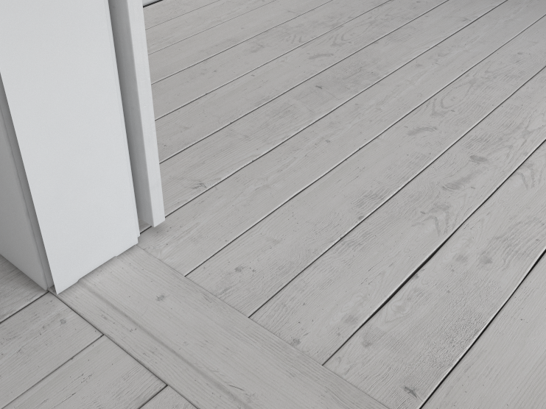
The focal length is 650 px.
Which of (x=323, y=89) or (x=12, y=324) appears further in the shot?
(x=323, y=89)

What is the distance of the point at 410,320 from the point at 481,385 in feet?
0.57

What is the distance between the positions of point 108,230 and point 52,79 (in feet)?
1.19

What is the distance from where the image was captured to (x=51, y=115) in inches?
42.8

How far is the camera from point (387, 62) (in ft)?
7.04

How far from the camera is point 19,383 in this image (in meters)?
1.10

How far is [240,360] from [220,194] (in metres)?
0.51

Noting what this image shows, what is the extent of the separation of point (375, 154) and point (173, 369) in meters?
0.83

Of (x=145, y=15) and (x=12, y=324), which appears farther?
(x=145, y=15)

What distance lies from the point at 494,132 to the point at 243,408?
110 centimetres

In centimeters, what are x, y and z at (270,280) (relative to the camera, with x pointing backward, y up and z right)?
(-132, -15, -1)

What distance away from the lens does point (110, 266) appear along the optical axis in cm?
133

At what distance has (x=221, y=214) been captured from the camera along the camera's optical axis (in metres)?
1.49

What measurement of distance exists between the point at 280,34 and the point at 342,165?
850 mm

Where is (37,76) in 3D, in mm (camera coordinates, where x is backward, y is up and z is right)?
(-1035, 207, -381)

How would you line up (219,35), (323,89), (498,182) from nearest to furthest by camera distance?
1. (498,182)
2. (323,89)
3. (219,35)

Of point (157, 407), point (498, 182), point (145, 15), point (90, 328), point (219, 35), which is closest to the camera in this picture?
point (157, 407)

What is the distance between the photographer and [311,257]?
138cm

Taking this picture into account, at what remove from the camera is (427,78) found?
205 centimetres

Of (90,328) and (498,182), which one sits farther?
(498,182)

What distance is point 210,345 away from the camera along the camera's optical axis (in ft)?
3.84

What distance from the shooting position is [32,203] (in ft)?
3.82

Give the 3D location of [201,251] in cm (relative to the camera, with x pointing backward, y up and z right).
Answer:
(-138, -10, -15)
